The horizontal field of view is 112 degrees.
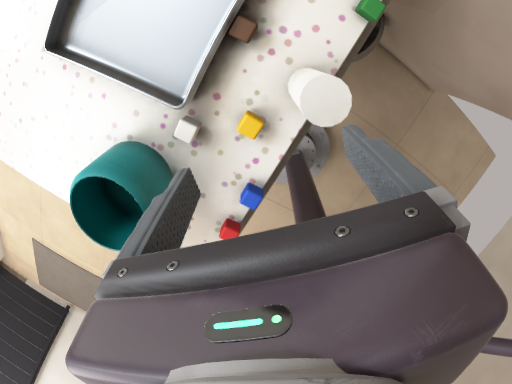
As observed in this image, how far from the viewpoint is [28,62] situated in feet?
0.755

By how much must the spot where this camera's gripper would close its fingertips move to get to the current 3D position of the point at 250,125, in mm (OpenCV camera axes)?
(-14, -45, 75)

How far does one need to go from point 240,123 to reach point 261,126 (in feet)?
0.070

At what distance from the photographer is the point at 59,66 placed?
239mm

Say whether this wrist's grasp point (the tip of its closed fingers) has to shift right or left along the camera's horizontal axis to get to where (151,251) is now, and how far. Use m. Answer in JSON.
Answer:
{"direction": "left", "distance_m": 0.057}

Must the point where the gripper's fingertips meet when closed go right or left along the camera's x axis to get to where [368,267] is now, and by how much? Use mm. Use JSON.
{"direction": "right", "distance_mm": 17}

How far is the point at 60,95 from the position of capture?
0.258 m

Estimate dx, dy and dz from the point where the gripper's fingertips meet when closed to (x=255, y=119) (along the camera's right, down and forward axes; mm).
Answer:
(-9, -51, 72)

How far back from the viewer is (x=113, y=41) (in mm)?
227

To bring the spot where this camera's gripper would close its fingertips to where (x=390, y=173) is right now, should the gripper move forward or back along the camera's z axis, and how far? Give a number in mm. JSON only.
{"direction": "back", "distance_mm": 81}

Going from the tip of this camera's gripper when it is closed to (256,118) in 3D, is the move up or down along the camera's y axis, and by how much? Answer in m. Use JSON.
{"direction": "up", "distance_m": 0.052}

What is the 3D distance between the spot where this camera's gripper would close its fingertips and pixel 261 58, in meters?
0.130

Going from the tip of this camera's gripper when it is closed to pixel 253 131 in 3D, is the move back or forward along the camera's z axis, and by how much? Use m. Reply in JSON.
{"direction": "forward", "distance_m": 0.078}

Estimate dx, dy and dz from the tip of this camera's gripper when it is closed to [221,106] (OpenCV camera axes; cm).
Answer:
(-4.5, -7.0, 8.7)

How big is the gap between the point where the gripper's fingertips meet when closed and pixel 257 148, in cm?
11.4

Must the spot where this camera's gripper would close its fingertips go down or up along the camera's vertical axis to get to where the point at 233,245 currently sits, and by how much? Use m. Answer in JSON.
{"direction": "down", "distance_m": 0.037}

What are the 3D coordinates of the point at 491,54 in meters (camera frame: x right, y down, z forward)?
(0.559, -0.326, 0.383)

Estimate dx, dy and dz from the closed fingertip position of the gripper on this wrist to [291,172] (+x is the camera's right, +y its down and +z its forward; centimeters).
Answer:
(12.1, -4.9, 76.3)

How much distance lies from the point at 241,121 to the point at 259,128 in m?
0.020

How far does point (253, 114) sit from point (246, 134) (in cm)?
2.3
